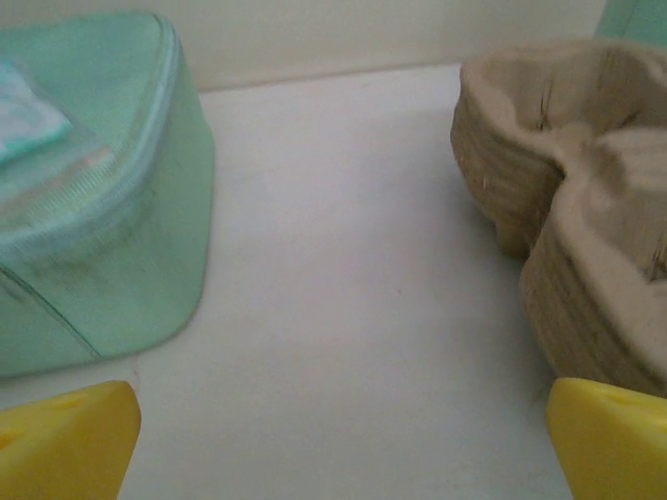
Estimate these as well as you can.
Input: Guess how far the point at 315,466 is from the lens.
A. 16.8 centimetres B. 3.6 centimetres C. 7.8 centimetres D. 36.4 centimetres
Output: A
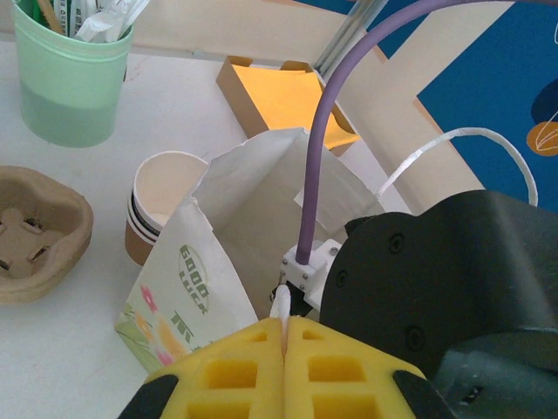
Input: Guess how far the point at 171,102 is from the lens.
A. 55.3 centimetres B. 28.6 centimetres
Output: A
